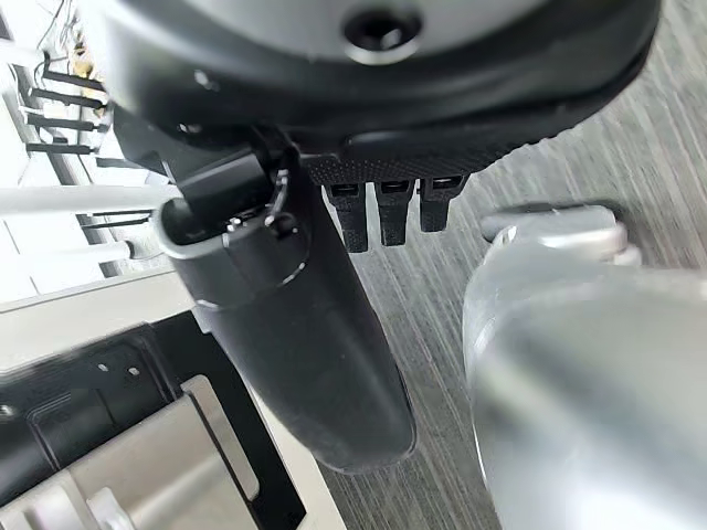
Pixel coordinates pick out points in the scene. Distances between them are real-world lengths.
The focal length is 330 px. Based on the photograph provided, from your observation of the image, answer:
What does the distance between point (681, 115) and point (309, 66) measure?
664mm

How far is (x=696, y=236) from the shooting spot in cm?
48.6

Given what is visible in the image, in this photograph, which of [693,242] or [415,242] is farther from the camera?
[415,242]

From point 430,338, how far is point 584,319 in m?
0.568

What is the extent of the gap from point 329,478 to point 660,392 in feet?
3.319

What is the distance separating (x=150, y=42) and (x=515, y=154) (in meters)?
0.636

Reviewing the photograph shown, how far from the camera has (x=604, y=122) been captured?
509 millimetres

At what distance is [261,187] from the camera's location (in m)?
0.063

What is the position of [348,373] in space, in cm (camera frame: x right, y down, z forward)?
(-0.1, 2.5, 8.4)

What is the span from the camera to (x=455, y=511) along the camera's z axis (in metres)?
0.793

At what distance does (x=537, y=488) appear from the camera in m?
0.139

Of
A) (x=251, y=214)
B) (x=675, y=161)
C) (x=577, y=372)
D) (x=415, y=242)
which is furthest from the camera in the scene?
(x=415, y=242)

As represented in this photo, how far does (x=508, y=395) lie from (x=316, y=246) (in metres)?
0.146

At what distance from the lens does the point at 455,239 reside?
65.4 cm

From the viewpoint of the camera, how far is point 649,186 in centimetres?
50.1

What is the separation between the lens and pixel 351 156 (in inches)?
2.59

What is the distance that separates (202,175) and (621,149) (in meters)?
0.647

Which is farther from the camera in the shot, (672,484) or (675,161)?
(675,161)

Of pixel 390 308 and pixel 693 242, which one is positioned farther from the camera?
pixel 390 308

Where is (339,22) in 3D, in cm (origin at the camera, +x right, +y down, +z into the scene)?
(-0.2, -3.1, 4.1)

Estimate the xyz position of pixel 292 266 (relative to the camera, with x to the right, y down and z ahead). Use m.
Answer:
(-0.012, -0.002, 0.067)

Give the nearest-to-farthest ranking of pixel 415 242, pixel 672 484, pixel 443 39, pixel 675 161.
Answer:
pixel 443 39
pixel 672 484
pixel 675 161
pixel 415 242

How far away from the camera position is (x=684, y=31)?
1.447 feet
